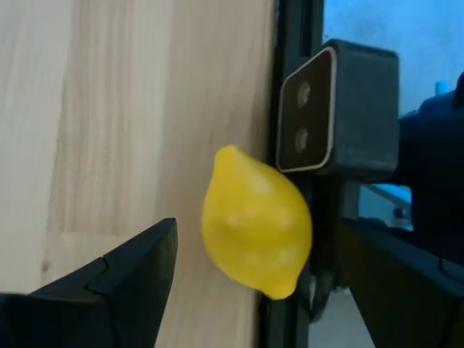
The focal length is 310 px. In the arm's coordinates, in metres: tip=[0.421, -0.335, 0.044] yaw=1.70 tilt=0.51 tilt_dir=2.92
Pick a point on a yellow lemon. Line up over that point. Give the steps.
Yellow lemon: pixel (256, 233)
Spot straight below the gripper: (246, 230)
Offset right in the picture ≈ 0.004 m
Offset up in the picture ≈ -0.002 m
Picture right, in the arm's axes = (cos(yaw), sin(yaw)) = (cos(1.70), sin(1.70)) = (-0.129, 0.992)
Picture up, in the arm's axes = (-sin(yaw), cos(yaw)) = (-0.992, -0.129)
Move = offset right * picture right + offset up * picture up = 0.004 * (-0.129, 0.992) + (-0.002) * (-0.992, -0.129) = (0.001, 0.004) m
New position = tip + move = (0.421, -0.335) + (0.001, 0.004) = (0.422, -0.331) m
Length of the move = sqrt(0.001^2 + 0.004^2) = 0.004 m
Already lined up (within 0.02 m)? 0.004 < 0.02, so yes
